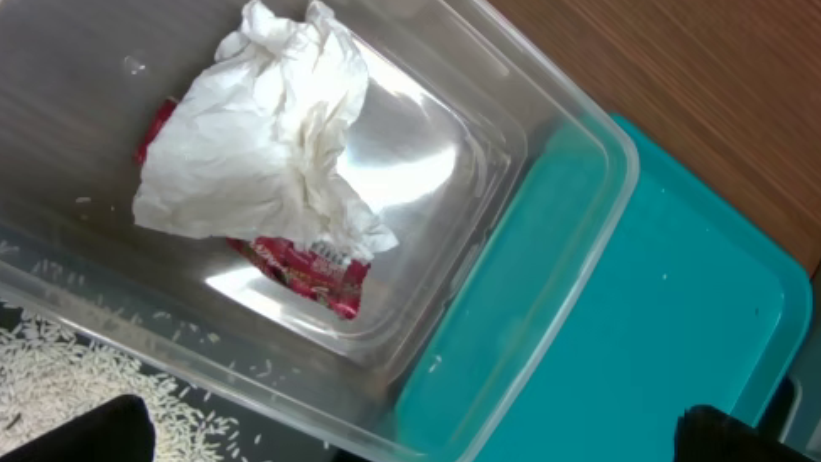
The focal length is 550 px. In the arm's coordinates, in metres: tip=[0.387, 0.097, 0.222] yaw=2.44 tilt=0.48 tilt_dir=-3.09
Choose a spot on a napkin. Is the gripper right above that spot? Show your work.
Napkin: pixel (272, 128)
Spot straight below the gripper: (282, 252)
Error right in the image ≈ -0.003 m
Error up in the image ≈ 0.058 m
Image right, in the arm's axes = (cos(yaw), sin(yaw)) = (cos(2.44), sin(2.44)) = (-0.764, 0.645)
Image up, in the arm's axes = (-sin(yaw), cos(yaw)) = (-0.645, -0.764)
Move = error right × image right + error up × image up = -0.003 × (-0.764, 0.645) + 0.058 × (-0.645, -0.764) = (-0.035, -0.046) m
New position = tip + move = (0.387, 0.097) + (-0.035, -0.046) = (0.352, 0.051) m
Length of the move = √((-0.035)² + (-0.046)²) = 0.058 m
Lined up (within 0.02 m)? 0.058 ≥ 0.02, so no
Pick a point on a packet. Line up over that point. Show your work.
Packet: pixel (317, 265)
Spot straight below the gripper: (282, 252)
Error right in the image ≈ 0.018 m
Error up in the image ≈ -0.009 m
Image right, in the arm's axes = (cos(yaw), sin(yaw)) = (cos(2.44), sin(2.44)) = (-0.764, 0.645)
Image up, in the arm's axes = (-sin(yaw), cos(yaw)) = (-0.645, -0.764)
Move = error right × image right + error up × image up = 0.018 × (-0.764, 0.645) + (-0.009) × (-0.645, -0.764) = (-0.008, 0.018) m
New position = tip + move = (0.387, 0.097) + (-0.008, 0.018) = (0.379, 0.115) m
Length of the move = √((-0.008)² + 0.018²) = 0.01970 m
Lined up already (within 0.02 m)? 0.01970 < 0.02, so yes
